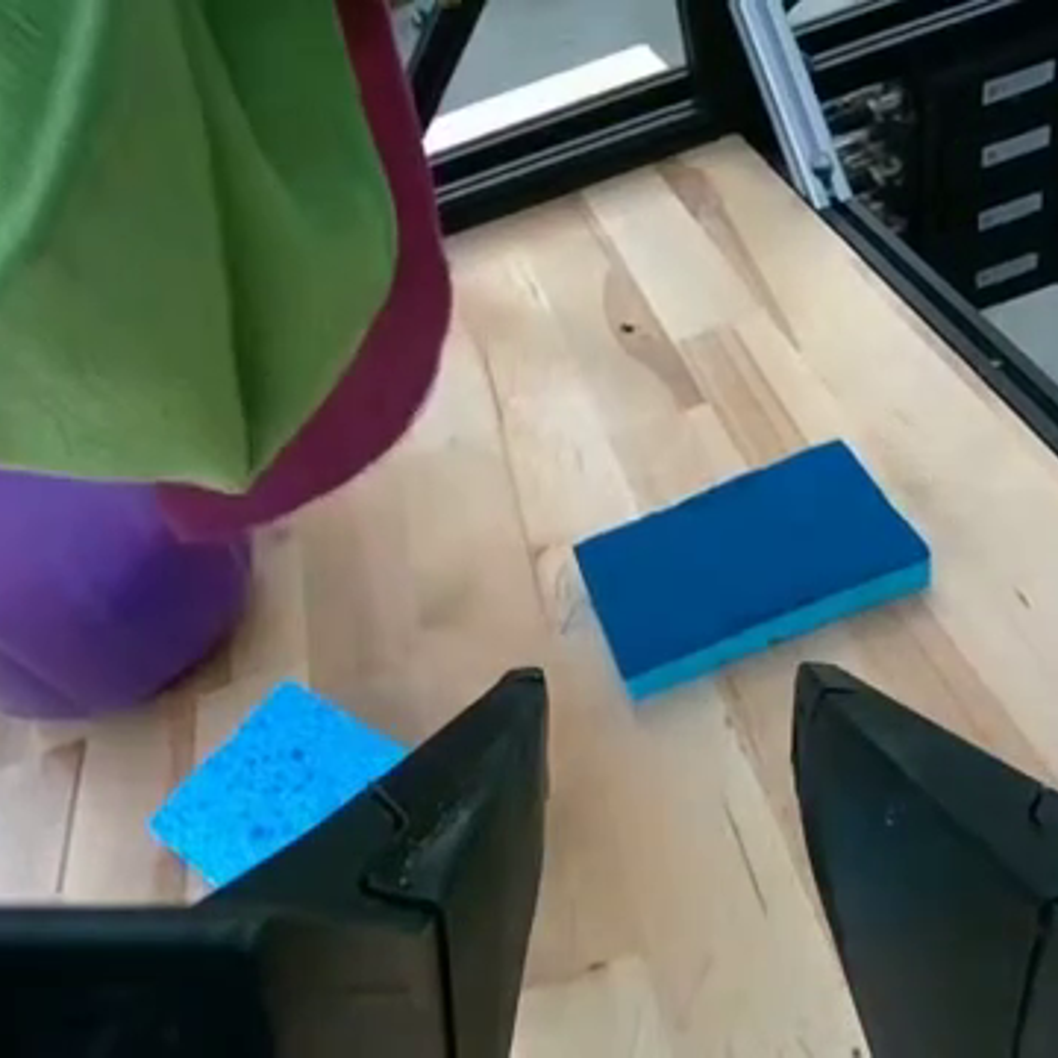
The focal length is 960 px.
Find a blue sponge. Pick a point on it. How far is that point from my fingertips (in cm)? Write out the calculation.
Where the fingertips would meet: pixel (676, 704), depth ~ 11.0 cm
Blue sponge: pixel (777, 553), depth ~ 31.2 cm
Forward = object depth - fingertip depth = 31.2 - 11.0 = 20.2 cm
Right of the fingertips ~ 5.2 cm
Down from the fingertips ~ -1.4 cm
Total distance = sqrt(forward**2 + right**2 + down**2) = sqrt(20.2**2 + 5.2**2 + (-1.4)**2) = 20.9 cm
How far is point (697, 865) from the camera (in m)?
0.261
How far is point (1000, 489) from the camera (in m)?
0.325
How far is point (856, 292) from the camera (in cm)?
42.1
